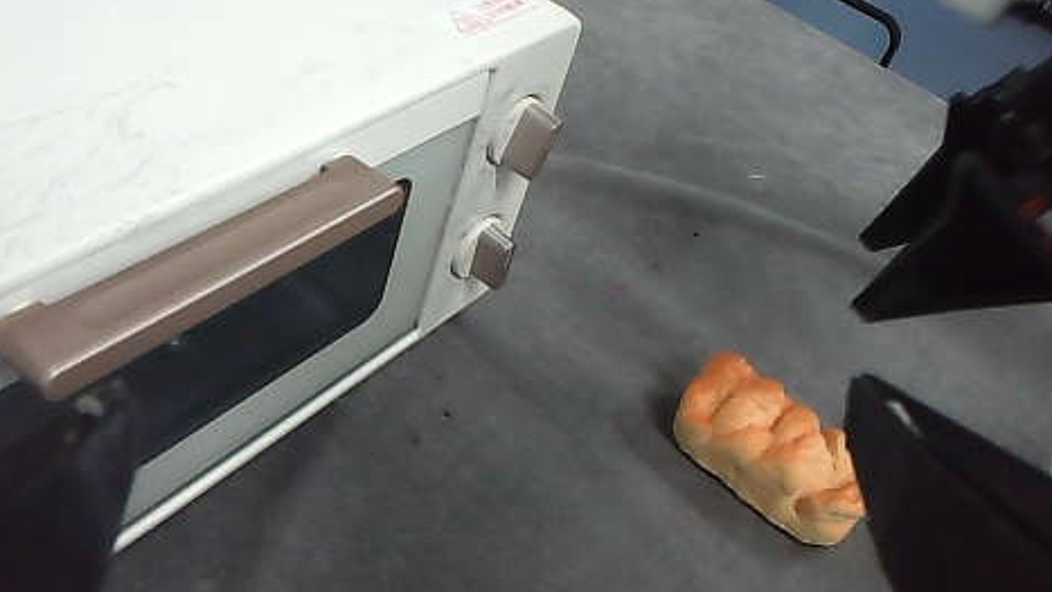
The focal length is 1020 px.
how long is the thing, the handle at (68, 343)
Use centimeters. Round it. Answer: 13 cm.
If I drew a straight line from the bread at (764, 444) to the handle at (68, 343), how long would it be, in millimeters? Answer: 361 mm.
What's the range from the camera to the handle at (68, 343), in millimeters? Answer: 274 mm.
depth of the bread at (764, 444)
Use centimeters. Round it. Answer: 52 cm.
